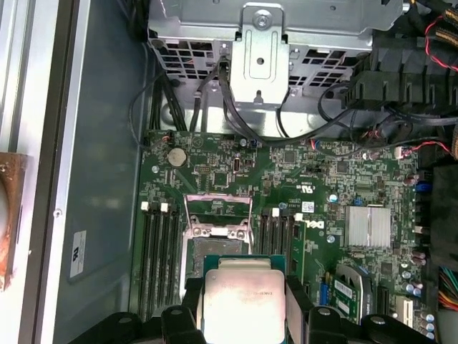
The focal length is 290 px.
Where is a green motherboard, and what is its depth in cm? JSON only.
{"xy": [308, 196], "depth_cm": 30.8}
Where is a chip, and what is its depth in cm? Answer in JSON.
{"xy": [342, 165], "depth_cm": 31.0}
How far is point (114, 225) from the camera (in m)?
0.256
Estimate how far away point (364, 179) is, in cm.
30.9
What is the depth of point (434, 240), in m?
0.277
